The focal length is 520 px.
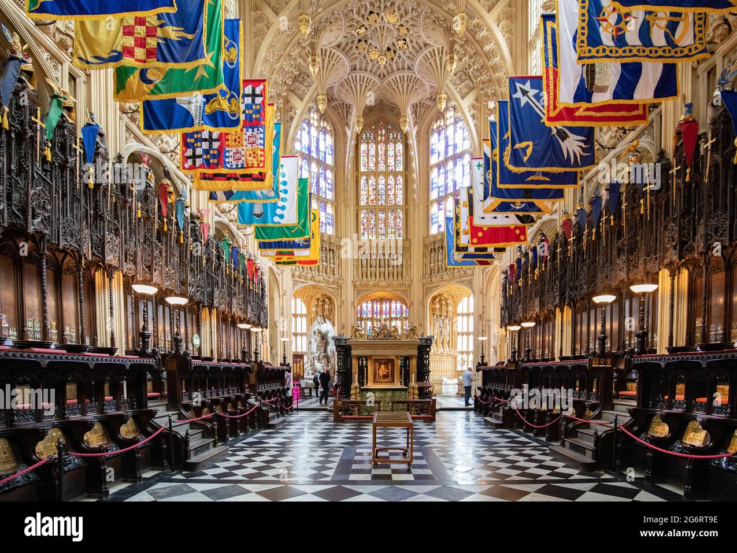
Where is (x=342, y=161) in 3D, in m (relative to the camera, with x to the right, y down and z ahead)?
(-1.94, -8.59, 38.64)

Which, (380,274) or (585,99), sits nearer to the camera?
(585,99)

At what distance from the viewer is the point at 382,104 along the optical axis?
38.7m

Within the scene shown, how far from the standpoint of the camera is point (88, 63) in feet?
24.2

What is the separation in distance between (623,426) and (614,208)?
6.00m

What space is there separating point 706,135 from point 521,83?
15.0ft

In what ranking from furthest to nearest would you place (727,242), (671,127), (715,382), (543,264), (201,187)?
(543,264) → (201,187) → (671,127) → (727,242) → (715,382)

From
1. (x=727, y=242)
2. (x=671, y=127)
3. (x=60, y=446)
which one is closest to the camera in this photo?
(x=60, y=446)

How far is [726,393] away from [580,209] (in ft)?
27.0

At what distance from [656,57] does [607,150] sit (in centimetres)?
674

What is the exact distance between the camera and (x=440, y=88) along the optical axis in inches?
1216

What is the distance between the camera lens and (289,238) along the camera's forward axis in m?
17.6

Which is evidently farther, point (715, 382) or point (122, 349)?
point (122, 349)

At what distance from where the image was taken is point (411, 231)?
37.7m

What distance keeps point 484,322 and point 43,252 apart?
25.2 m

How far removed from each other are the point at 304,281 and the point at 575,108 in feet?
86.3

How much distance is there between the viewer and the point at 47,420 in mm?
6266

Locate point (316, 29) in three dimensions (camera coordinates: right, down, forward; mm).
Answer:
(-2790, -13255, 27828)

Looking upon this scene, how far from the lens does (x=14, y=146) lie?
734cm

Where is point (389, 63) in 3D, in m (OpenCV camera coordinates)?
(1.42, -14.12, 34.37)

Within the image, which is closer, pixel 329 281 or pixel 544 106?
pixel 544 106

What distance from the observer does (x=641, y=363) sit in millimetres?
8150

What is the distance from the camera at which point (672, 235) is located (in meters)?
9.73
